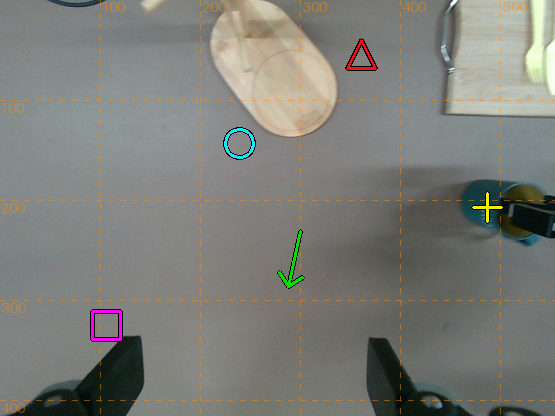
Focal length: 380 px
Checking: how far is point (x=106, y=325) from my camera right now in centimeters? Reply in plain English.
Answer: Point (x=106, y=325) sits about 63.6 cm away.
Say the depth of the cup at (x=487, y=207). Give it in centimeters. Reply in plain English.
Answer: Its depth is about 55.0 cm.
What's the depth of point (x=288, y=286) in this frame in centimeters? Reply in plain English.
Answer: 63.8 cm from the camera.
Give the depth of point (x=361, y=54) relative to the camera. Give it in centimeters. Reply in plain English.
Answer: Roughly 58.9 cm from the viewpoint.
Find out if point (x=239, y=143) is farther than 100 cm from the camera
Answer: No
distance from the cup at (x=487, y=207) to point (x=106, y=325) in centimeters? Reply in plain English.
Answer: Close to 63.1 cm.
